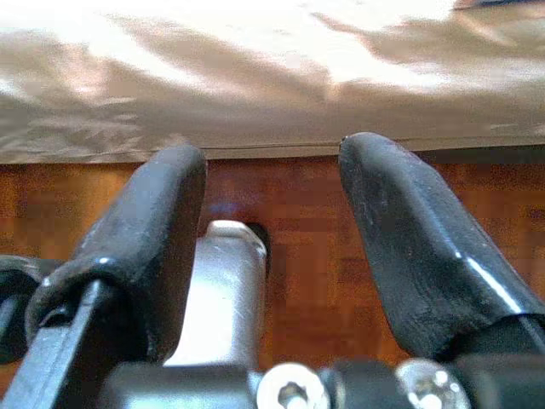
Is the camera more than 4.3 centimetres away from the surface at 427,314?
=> Yes
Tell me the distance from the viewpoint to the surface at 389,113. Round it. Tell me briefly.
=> Looks like 31 centimetres.
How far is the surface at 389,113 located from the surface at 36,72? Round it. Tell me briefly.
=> 30 centimetres or so.
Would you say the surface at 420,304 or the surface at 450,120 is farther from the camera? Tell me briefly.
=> The surface at 450,120 lies farther out.
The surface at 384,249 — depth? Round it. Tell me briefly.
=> That's 7 centimetres.
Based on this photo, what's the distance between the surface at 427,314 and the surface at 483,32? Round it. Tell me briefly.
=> Looks like 29 centimetres.
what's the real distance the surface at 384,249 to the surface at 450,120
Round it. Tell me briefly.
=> Looks like 30 centimetres.
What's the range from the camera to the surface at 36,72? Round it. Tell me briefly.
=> It's about 27 centimetres away.
